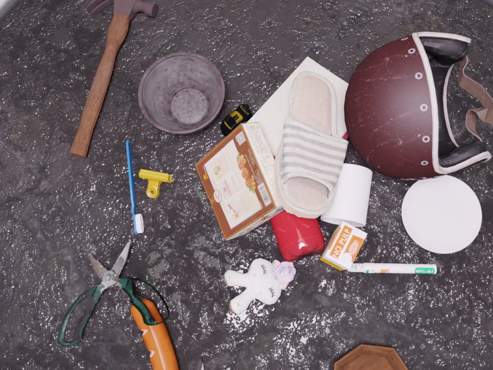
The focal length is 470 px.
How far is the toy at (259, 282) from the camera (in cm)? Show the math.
Edge pixels: (225, 284), (292, 263)
True size ≈ 11.6 cm
Apparent size = sqrt((292 - 225)^2 + (284 - 263)^2) = 70 px
Depth = focal length * true size / apparent size = 470 * 11.6 / 70 = 77.9 cm
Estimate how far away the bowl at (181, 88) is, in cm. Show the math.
Edge pixels: (138, 93), (225, 93)
True size ≈ 15.2 cm
Apparent size = 225 - 138 = 87 px
Depth = focal length * true size / apparent size = 470 * 15.2 / 87 = 82.1 cm
